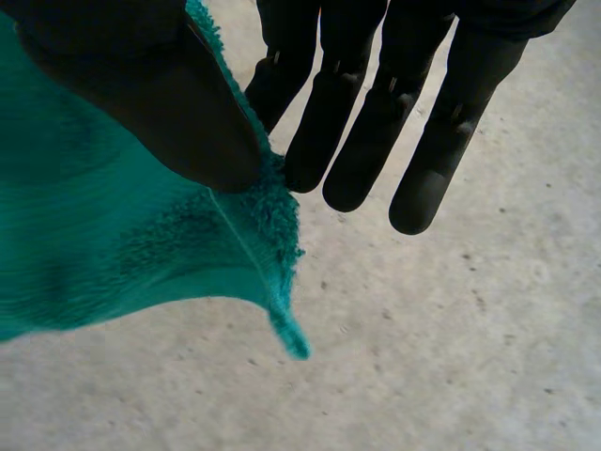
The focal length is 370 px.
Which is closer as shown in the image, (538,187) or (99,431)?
(99,431)

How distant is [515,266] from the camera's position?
1.944 ft

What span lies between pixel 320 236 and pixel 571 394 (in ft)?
1.549

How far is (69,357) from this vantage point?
0.464m

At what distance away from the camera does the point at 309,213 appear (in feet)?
1.813

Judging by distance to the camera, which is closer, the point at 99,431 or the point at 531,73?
the point at 99,431

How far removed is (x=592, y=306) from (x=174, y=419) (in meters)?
0.670

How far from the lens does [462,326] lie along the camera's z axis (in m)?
0.564

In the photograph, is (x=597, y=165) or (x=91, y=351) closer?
(x=91, y=351)

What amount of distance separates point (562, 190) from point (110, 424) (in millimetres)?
767

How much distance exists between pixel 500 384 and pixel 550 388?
8.9 centimetres

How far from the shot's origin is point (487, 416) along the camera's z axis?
551mm

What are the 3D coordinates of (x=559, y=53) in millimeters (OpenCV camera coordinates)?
(475, -307, 664)

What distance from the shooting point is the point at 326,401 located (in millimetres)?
511

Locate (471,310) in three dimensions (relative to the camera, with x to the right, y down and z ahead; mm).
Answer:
(271, 137, 570)

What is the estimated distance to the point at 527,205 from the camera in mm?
609

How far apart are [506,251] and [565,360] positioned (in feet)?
0.645

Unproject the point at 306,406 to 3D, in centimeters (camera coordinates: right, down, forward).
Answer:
(1.3, 25.2, 50.6)

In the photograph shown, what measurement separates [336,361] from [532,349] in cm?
32.2

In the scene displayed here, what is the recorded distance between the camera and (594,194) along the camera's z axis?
0.636 meters

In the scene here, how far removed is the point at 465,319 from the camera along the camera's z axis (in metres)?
0.566
